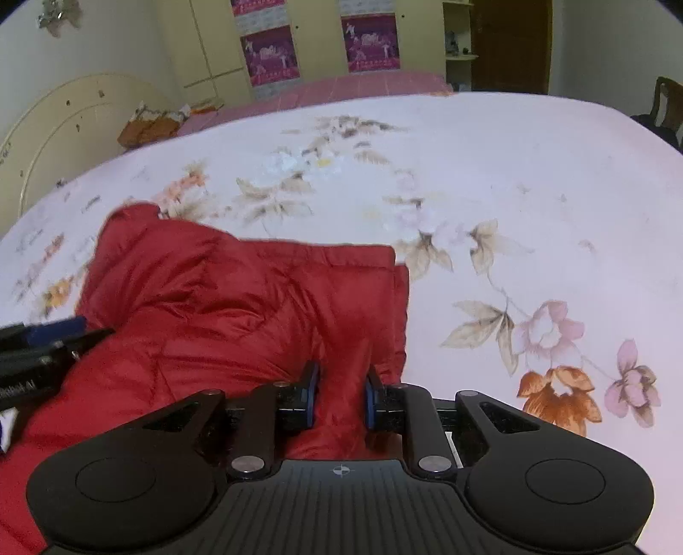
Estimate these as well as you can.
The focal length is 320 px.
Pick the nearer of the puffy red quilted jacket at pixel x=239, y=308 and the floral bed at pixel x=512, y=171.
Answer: the puffy red quilted jacket
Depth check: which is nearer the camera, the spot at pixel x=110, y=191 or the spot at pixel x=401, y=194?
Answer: the spot at pixel x=401, y=194
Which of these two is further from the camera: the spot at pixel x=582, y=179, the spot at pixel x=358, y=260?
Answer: the spot at pixel x=582, y=179
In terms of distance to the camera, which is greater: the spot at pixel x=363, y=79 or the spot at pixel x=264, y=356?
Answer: the spot at pixel x=363, y=79
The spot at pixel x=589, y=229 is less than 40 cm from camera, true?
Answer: yes
